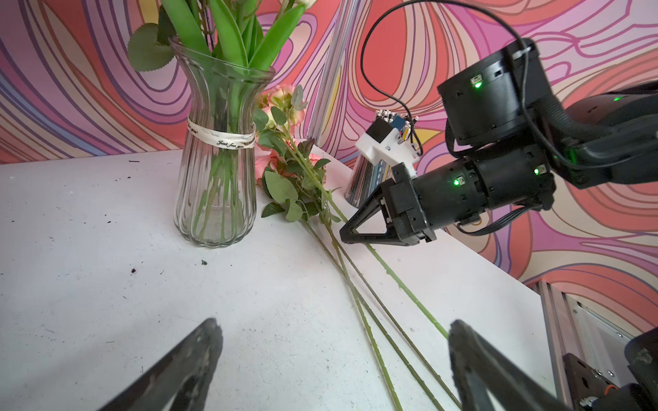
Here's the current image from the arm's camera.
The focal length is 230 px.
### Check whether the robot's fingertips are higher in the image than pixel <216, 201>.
no

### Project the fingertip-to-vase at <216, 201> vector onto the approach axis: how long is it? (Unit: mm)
184 mm

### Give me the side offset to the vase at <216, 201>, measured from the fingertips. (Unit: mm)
left 137 mm

